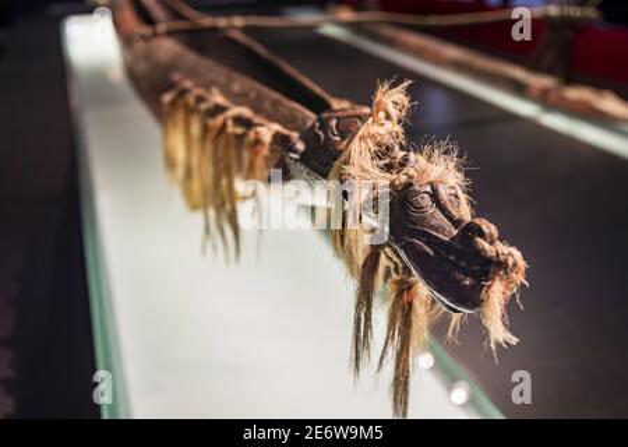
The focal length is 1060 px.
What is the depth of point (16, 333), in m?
1.246
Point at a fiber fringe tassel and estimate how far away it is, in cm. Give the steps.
Location: (214, 158)
Opposite edges: (197, 91), (236, 259)
Span in the image = √((236 - 197)² + (259 - 91)²) = 172 px
True span ≈ 18.8 cm
Distance = focal length × true span / span in the image = 1060 × 18.8 / 172 = 115.9 cm
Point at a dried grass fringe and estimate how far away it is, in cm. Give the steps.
Location: (385, 263)
Opposite edges: (383, 84), (405, 414)
Span in the image = √((405 - 383)² + (414 - 84)²) = 331 px
True span ≈ 25.8 cm
Distance = focal length × true span / span in the image = 1060 × 25.8 / 331 = 82.6 cm
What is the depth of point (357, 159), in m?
0.820
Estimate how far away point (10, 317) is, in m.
1.283
